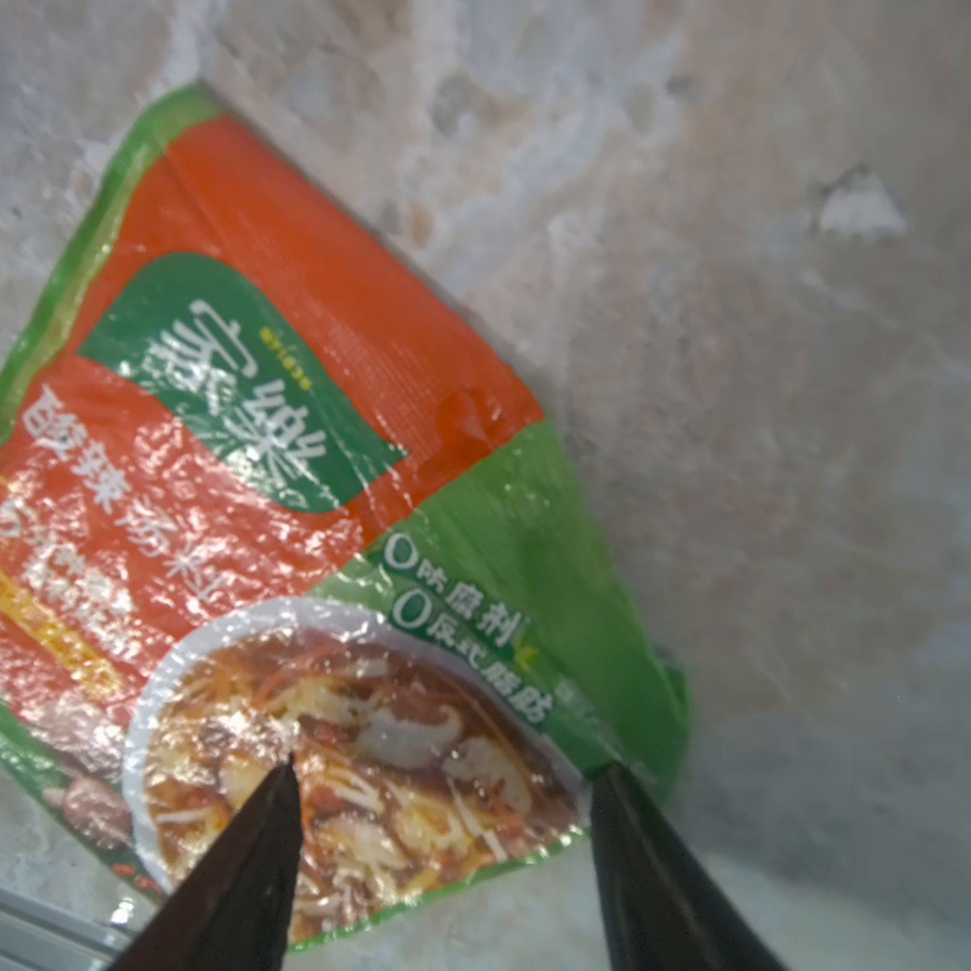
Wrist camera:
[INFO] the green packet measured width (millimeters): 124
